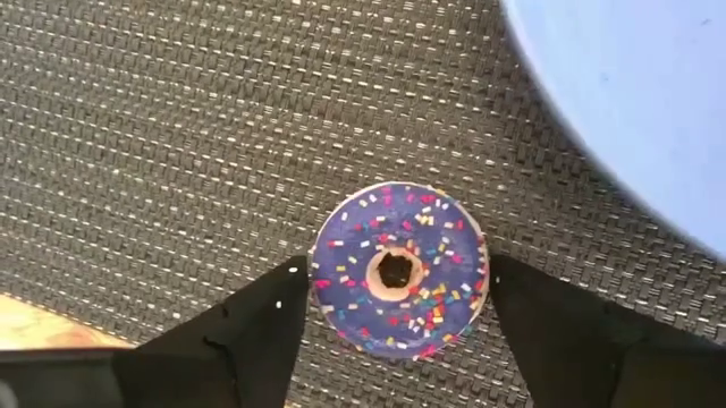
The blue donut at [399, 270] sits 0.011 meters from the gripper's fingertips.
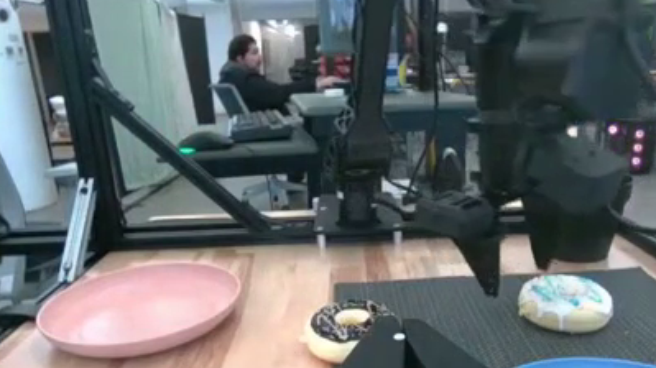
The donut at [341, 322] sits 0.366 meters from the gripper's fingertips.
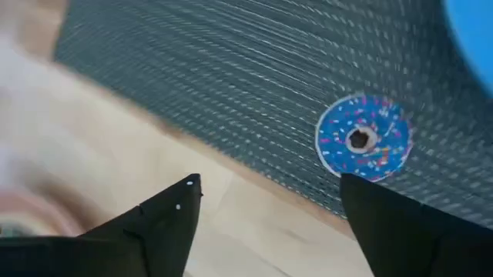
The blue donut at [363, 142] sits 0.065 meters from the gripper's fingertips.
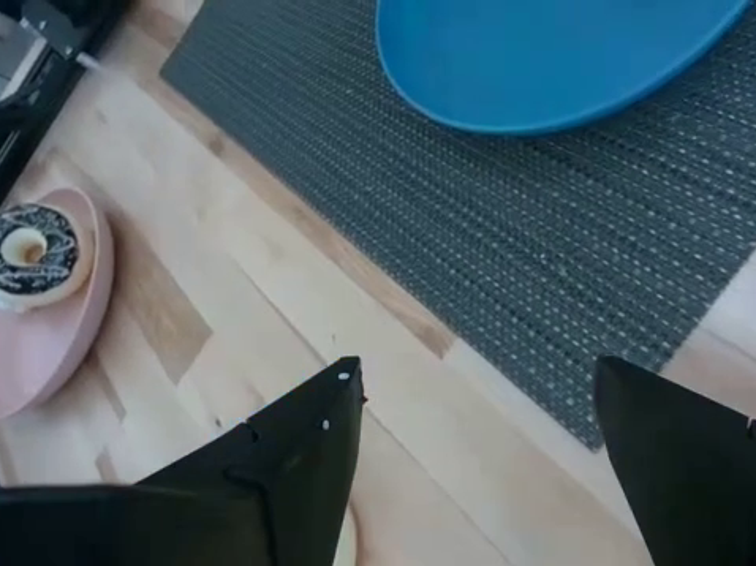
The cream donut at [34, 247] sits 0.433 meters from the gripper's fingertips.
